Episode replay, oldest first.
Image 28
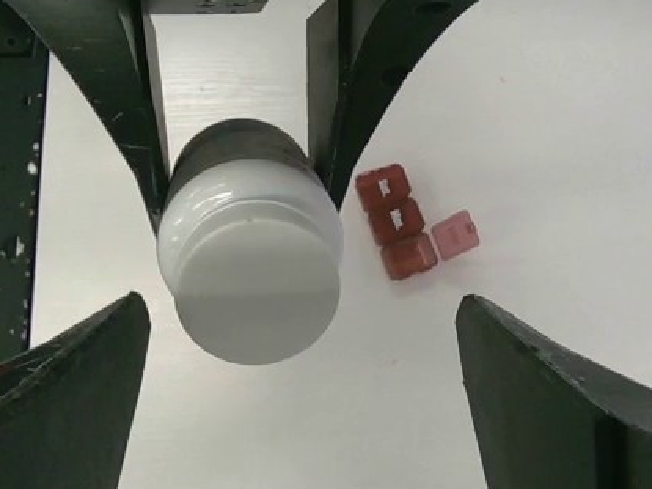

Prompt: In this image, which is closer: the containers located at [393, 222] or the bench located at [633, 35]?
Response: containers

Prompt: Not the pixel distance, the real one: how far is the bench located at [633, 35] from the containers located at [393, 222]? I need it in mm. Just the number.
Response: 296

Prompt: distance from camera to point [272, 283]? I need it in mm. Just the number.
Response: 146

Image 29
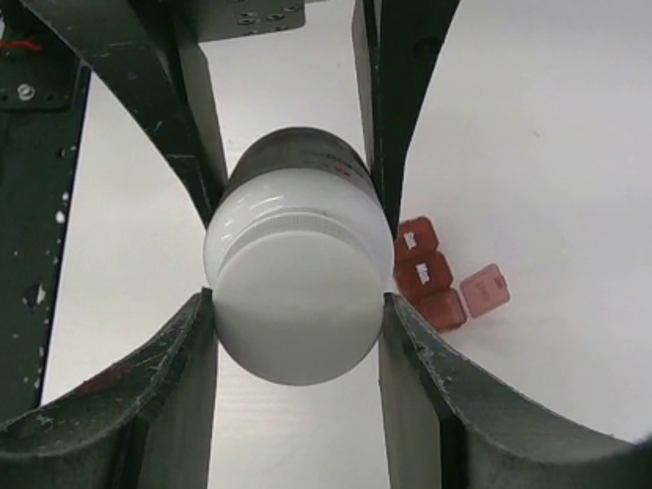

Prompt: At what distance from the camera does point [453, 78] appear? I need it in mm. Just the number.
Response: 534

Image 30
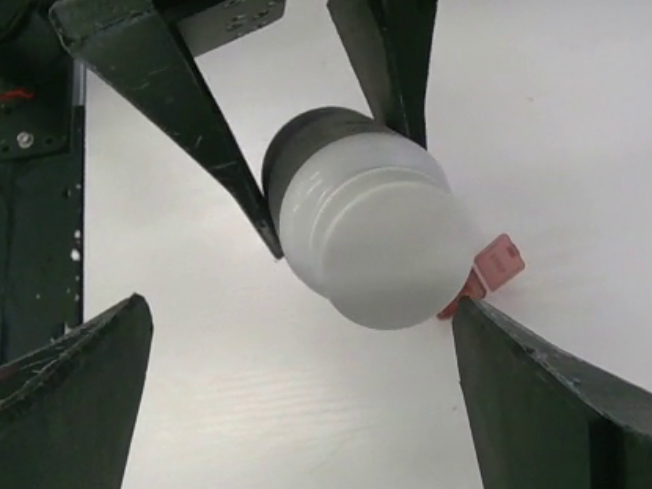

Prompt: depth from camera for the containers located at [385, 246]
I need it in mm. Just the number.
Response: 151

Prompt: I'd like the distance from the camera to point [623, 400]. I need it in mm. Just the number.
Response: 88

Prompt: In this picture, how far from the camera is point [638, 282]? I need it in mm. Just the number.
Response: 448

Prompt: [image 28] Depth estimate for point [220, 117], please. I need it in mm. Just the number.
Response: 503

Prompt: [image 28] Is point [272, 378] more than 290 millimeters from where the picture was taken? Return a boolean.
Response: true

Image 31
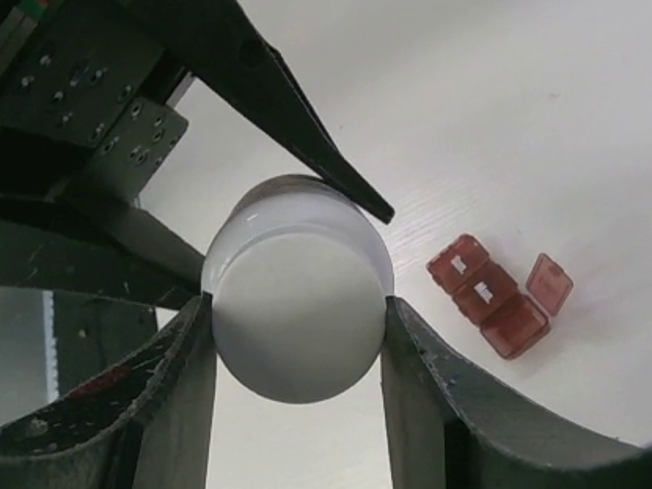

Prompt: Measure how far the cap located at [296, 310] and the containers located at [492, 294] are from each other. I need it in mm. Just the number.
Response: 301

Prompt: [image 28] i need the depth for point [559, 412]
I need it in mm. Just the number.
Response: 91

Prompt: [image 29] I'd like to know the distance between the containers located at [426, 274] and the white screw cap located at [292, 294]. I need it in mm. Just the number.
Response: 319

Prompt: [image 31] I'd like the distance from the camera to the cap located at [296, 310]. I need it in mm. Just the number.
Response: 133

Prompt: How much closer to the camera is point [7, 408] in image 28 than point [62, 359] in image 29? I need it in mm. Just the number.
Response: 368

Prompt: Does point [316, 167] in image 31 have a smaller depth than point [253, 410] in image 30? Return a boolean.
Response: true

